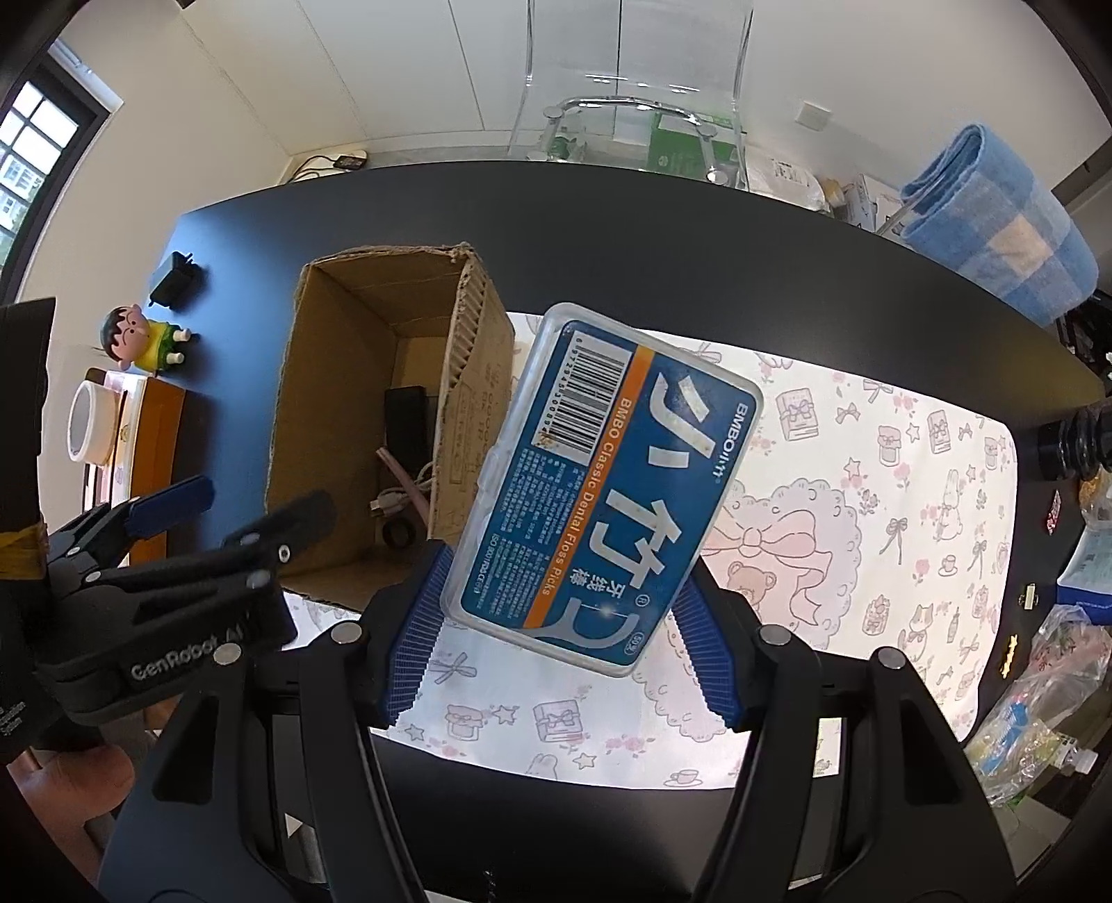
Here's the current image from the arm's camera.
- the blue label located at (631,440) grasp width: 4.7 centimeters
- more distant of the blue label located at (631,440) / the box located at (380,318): the box
